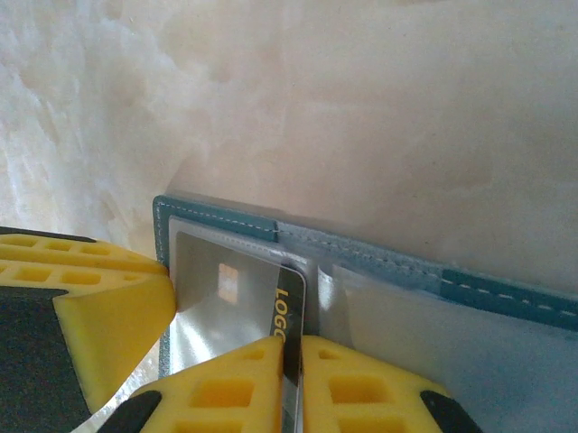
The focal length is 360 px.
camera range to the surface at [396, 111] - 7 centimetres
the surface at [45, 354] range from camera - 9 centimetres
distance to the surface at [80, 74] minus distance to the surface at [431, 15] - 8 centimetres
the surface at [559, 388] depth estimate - 6 centimetres
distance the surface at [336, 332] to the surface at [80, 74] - 15 centimetres
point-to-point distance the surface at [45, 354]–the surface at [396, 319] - 9 centimetres
